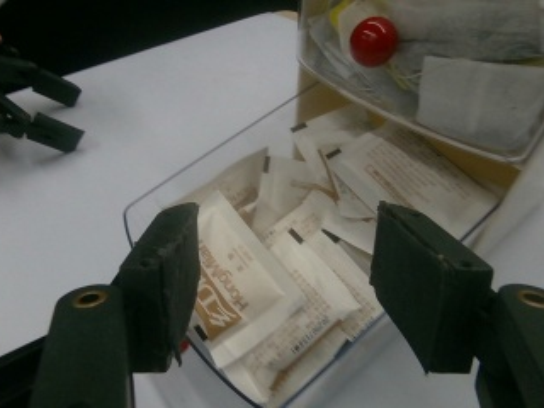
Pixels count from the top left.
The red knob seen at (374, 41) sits 13 centimeters from the camera.
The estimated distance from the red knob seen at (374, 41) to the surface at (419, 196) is 7 centimeters.
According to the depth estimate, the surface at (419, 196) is 17 centimeters from the camera.
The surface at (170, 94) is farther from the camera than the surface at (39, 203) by 11 centimeters.
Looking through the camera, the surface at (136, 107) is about 36 centimeters away.
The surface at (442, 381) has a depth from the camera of 18 centimeters.
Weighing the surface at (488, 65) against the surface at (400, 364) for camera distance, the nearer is the surface at (488, 65).
